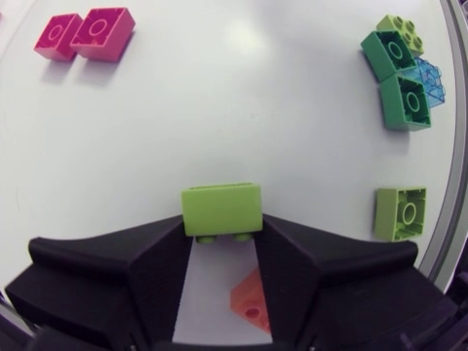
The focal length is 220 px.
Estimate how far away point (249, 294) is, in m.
0.092
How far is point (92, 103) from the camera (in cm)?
12.2
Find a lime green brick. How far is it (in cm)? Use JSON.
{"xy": [223, 209], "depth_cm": 8.5}
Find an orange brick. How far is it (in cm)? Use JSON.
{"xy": [252, 301], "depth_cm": 9.1}
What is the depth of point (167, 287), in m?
0.064
